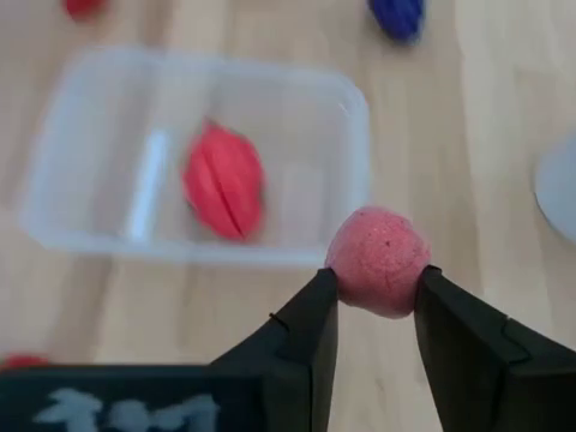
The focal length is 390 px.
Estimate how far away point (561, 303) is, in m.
0.262
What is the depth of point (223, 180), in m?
0.214
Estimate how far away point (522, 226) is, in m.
0.279
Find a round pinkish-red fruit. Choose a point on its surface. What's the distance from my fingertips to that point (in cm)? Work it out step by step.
Where the fingertips would meet: at (375, 284), depth ≈ 10.9 cm
Round pinkish-red fruit: at (379, 261), depth ≈ 10.3 cm
Forward = object depth − fingertip depth = 10.3 − 10.9 = -0.6 cm
Right of the fingertips ≈ 0.0 cm
Down from the fingertips ≈ -0.7 cm
Straight-line distance = √(forward² + right² + down²) = √((-0.6)² + 0.0² + (-0.7)²) = 0.9 cm
